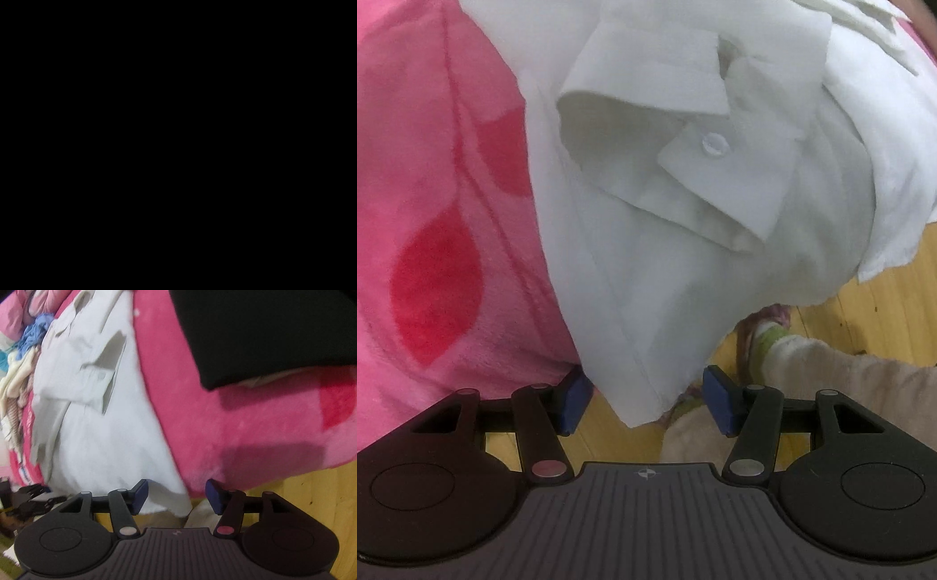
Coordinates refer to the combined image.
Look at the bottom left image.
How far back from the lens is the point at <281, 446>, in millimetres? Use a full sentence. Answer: The point at <281, 446> sits 112 millimetres from the camera.
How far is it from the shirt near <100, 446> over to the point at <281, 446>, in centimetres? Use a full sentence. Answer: The shirt near <100, 446> and the point at <281, 446> sit about 19.2 centimetres from each other.
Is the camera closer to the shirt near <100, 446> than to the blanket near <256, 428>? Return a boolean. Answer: false
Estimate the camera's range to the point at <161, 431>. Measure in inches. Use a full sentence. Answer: The range from the camera to the point at <161, 431> is 6.0 inches.
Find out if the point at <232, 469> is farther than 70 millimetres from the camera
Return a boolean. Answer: true
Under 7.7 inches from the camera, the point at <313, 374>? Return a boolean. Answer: true
